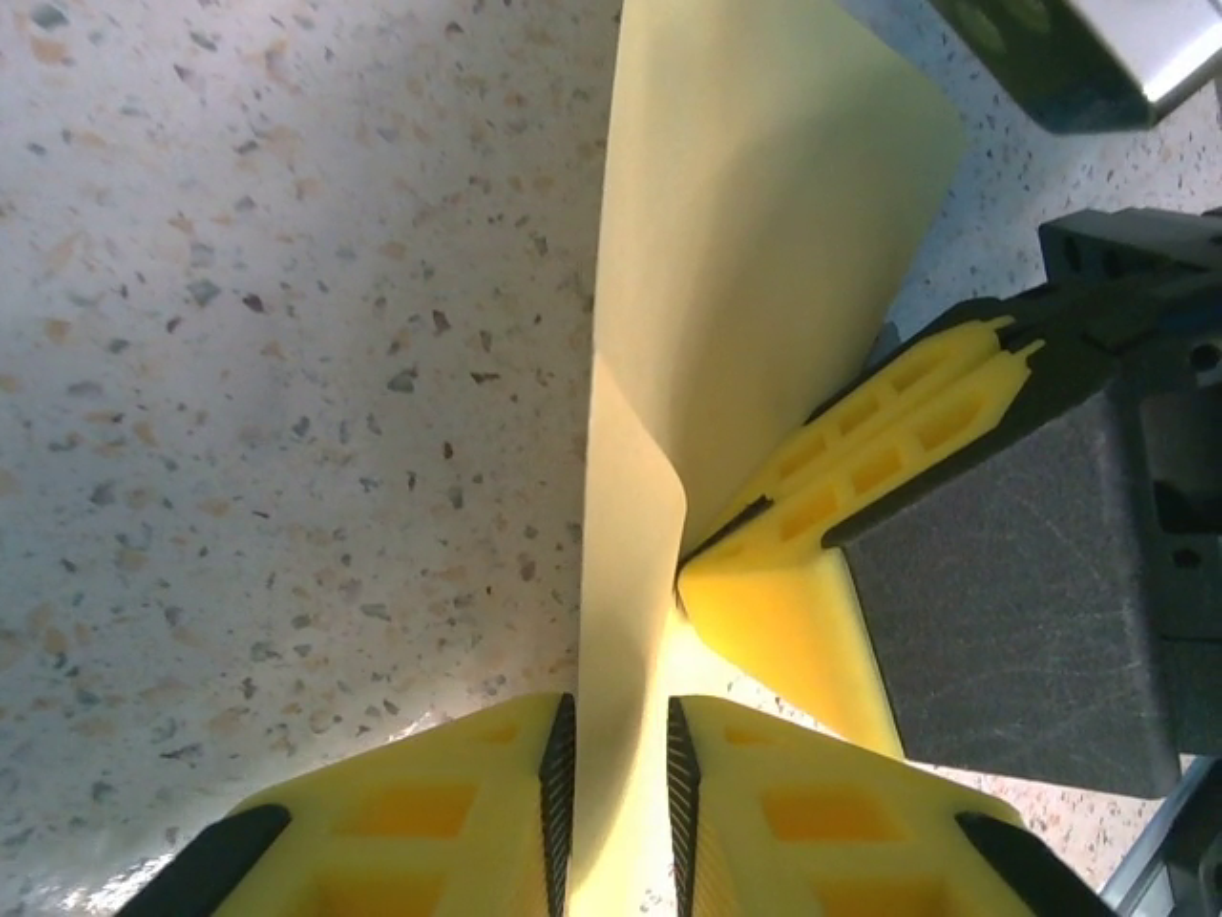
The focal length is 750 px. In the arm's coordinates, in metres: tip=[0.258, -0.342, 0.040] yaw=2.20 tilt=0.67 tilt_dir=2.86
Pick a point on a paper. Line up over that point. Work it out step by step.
Paper: at (783, 153)
Going straight down, the gripper lands at: (524, 660)
Error right in the picture ~ 0.050 m
Error up in the picture ~ 0.086 m
Picture right, in the arm's axes = (cos(yaw), sin(yaw)) = (cos(2.20), sin(2.20)) = (-0.589, 0.808)
Picture up, in the arm's axes = (-sin(yaw), cos(yaw)) = (-0.808, -0.589)
Move = error right * picture right + error up * picture up = 0.050 * (-0.589, 0.808) + 0.086 * (-0.808, -0.589) = (-0.099, -0.010) m
Target = tip + move = (0.258, -0.342) + (-0.099, -0.010) = (0.159, -0.352) m
Distance to move = sqrt((-0.099)**2 + (-0.010)**2) = 0.100 m
Lined up already (within 0.02 m)? 0.100 >= 0.02, so no
